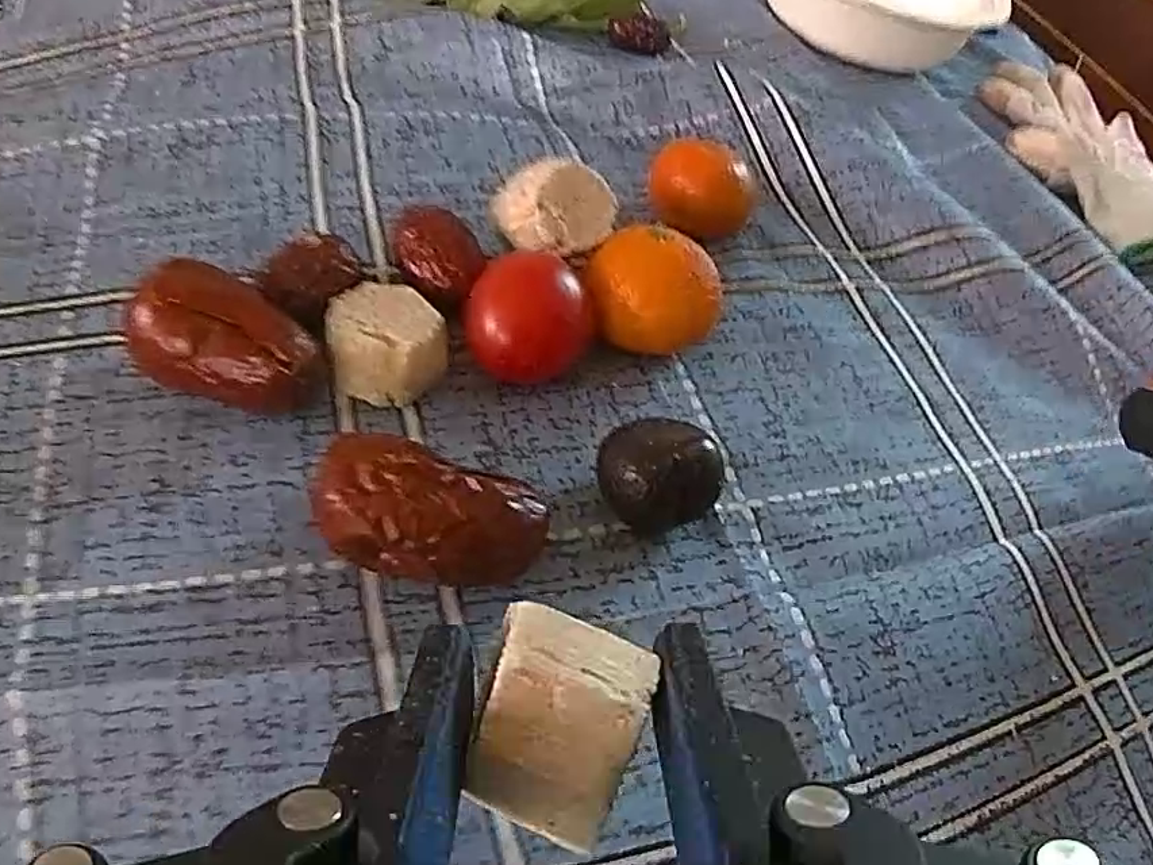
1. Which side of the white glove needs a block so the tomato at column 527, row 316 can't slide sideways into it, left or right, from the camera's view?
left
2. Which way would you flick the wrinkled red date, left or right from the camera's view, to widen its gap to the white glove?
left
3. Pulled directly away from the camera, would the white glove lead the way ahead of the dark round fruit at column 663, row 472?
yes
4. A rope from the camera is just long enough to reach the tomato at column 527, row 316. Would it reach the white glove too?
no
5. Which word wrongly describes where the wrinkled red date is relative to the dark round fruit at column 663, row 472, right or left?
right
